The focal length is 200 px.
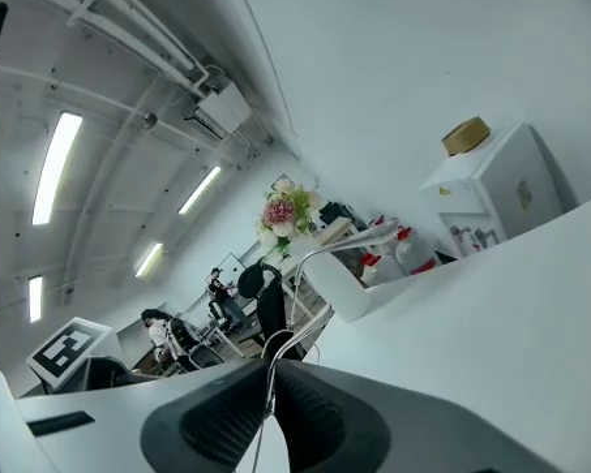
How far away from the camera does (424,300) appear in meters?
0.330

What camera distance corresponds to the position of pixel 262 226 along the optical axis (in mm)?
439

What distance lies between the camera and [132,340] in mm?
3838

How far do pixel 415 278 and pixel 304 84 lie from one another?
64.10 inches

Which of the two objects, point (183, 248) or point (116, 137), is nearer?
point (116, 137)

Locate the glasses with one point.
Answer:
[299,276]

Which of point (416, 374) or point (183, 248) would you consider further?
point (183, 248)

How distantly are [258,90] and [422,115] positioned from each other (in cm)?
250.6

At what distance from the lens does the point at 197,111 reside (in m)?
2.209

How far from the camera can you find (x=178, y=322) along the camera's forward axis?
1905 mm

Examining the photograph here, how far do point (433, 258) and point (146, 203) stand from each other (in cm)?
473.0

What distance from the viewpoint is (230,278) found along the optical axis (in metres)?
4.961

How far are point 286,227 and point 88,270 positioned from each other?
5.215 metres

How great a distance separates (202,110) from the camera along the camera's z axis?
7.179ft

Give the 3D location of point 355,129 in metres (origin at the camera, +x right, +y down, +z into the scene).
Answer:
(0.452, -0.793, 1.390)

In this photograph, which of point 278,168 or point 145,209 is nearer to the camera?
point 145,209

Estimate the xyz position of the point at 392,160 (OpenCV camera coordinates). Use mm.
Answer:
(666, -525, 1294)

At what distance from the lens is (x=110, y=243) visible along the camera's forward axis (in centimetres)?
318.0
